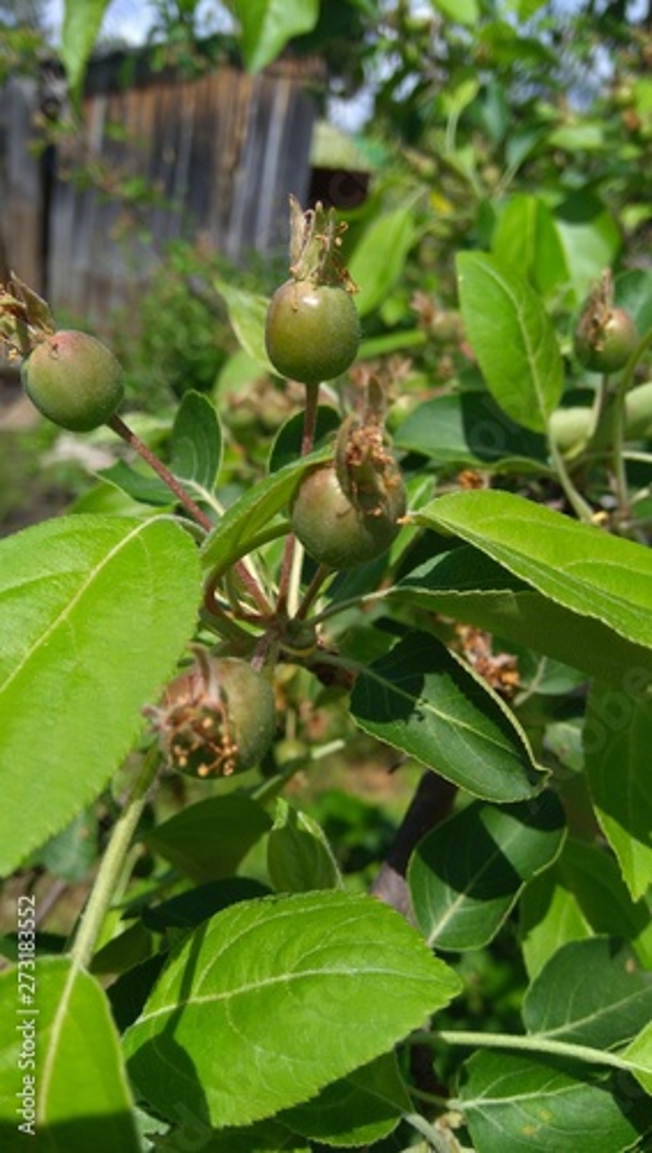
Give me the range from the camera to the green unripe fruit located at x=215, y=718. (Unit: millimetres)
240 mm
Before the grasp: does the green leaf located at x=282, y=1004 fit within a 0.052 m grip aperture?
yes
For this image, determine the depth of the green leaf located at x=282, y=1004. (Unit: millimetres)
244 mm
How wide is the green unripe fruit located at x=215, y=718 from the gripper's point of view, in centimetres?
1.8 cm
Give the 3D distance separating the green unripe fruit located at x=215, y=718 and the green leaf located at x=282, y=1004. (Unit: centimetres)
4.1 cm
